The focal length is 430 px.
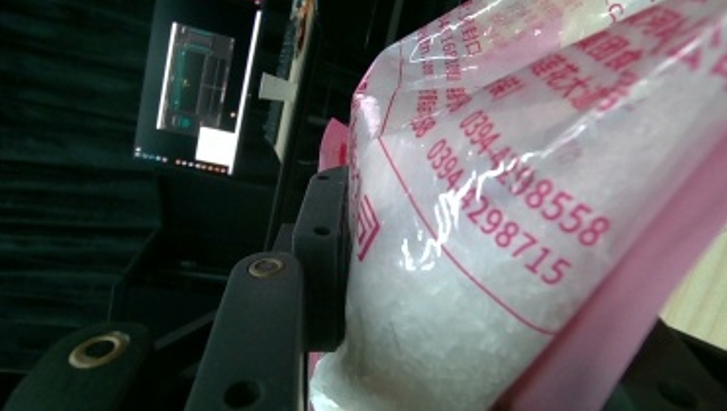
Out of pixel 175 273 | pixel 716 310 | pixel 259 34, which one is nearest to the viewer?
pixel 716 310

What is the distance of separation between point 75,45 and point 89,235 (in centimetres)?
86.9

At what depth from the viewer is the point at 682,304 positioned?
0.723ft

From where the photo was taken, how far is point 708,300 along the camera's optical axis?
8.21 inches

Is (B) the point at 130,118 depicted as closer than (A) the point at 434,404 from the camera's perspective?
No

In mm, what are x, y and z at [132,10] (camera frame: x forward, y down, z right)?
(1923, -878, -1039)

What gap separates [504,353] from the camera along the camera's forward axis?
0.062m

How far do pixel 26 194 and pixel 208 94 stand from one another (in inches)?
43.15

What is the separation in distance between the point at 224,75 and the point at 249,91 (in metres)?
0.107

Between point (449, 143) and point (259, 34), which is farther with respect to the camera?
point (259, 34)

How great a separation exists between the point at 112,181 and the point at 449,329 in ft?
7.533

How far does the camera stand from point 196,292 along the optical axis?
152.1 centimetres

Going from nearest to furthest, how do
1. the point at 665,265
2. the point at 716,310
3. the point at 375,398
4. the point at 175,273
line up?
the point at 665,265, the point at 375,398, the point at 716,310, the point at 175,273

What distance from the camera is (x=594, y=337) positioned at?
0.058 meters

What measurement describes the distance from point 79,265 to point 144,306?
827mm

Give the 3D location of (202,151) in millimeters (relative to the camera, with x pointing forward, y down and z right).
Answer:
(1686, -212, -631)

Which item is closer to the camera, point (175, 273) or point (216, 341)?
point (216, 341)

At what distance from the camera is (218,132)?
5.481 feet

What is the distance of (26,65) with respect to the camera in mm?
1908

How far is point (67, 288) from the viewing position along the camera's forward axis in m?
2.068

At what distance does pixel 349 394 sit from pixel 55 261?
2.457 metres

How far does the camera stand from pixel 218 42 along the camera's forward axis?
5.311 feet

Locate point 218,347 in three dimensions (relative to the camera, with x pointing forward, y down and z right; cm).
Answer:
(6.1, 2.0, -2.1)
